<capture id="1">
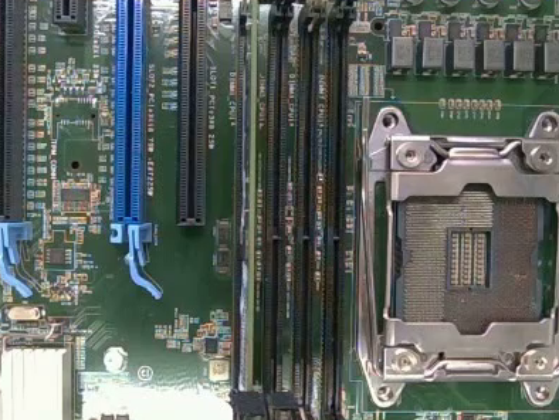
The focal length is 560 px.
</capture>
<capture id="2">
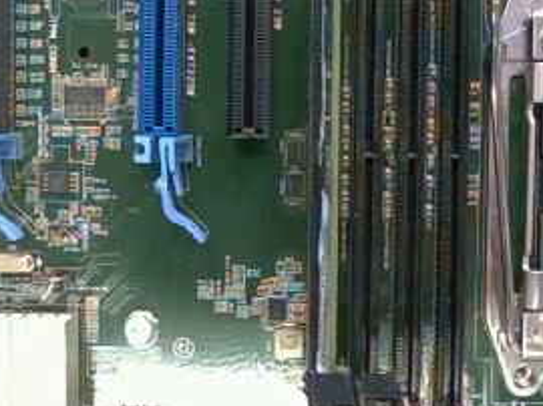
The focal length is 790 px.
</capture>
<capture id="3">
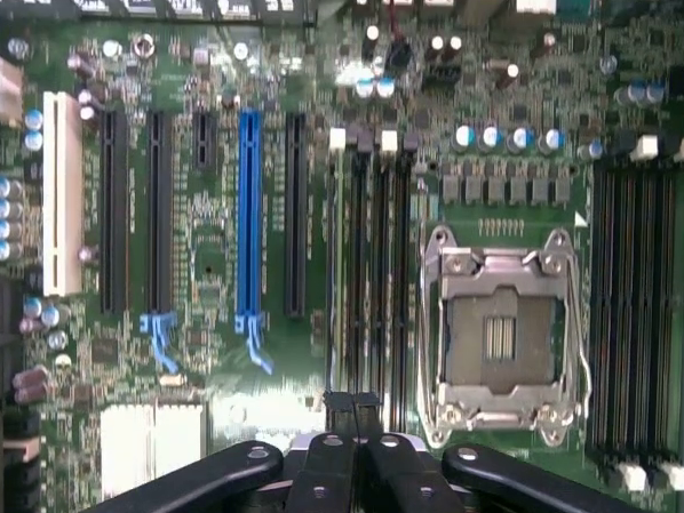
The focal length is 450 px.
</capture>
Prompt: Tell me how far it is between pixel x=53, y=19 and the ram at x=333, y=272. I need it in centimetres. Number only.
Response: 17.1

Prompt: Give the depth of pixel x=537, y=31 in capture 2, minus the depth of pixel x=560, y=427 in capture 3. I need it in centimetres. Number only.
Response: -2.9

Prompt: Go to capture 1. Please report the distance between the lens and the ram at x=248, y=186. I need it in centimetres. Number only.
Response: 18.6

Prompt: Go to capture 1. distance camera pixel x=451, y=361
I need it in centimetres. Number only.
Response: 19.3

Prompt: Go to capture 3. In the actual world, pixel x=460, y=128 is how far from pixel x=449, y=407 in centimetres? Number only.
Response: 12.7

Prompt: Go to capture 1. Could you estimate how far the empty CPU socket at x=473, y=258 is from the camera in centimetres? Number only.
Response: 19.5

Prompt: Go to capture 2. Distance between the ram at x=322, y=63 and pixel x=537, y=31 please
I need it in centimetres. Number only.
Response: 5.1

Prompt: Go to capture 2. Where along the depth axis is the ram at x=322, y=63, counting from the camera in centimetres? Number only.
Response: 18.6

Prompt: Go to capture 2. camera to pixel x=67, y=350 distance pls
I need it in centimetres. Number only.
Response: 18.9

